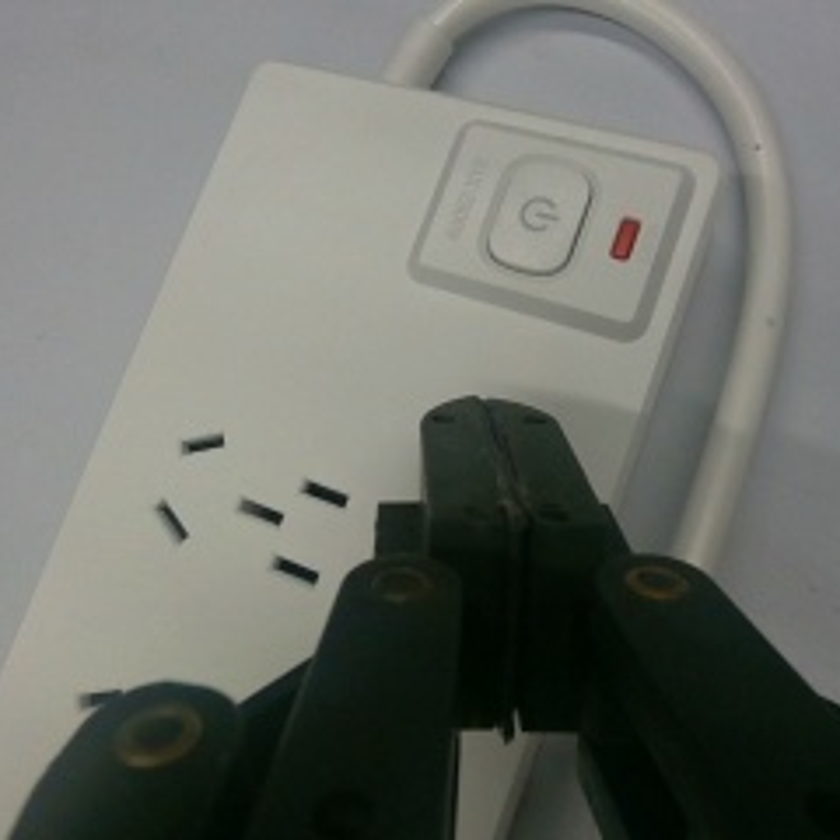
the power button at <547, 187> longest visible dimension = 1.8 cm
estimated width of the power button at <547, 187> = 1.3 cm
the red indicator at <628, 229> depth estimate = 11.3 cm
